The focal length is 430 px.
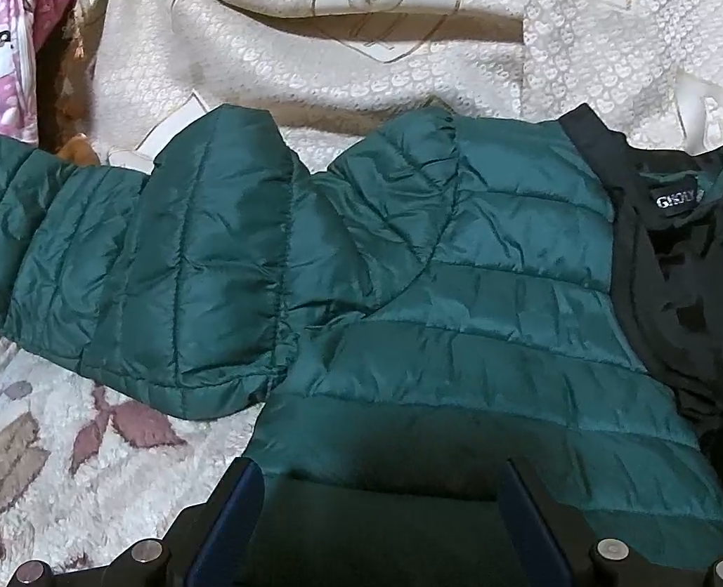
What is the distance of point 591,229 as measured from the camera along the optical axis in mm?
233

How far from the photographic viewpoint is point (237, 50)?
0.984 feet

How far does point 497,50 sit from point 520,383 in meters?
0.256

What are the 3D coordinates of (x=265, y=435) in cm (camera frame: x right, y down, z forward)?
(-3.8, 5.5, 16.1)

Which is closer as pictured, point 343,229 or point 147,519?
point 147,519

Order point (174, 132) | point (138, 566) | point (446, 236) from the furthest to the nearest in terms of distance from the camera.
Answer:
1. point (174, 132)
2. point (446, 236)
3. point (138, 566)

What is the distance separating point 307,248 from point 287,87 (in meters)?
0.159

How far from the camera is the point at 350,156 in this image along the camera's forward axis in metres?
0.283

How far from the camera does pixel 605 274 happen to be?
0.744 feet

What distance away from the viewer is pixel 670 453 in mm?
148

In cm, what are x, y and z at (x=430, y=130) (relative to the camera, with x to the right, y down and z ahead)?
(4.3, -10.6, 26.3)

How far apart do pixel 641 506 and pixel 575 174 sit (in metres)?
0.199

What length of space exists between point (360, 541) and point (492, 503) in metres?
0.048

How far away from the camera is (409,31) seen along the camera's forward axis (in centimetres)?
32.9

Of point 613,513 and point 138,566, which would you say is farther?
point 613,513

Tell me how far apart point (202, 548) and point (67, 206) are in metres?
0.291

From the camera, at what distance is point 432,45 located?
0.320 m

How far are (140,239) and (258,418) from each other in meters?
0.119

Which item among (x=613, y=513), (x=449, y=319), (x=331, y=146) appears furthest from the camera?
(x=331, y=146)

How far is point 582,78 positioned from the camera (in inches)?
10.53

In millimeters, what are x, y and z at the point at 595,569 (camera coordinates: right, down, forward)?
(44, 51, 60)

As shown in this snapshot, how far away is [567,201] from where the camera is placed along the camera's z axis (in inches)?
9.57

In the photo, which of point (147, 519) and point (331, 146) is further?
point (331, 146)
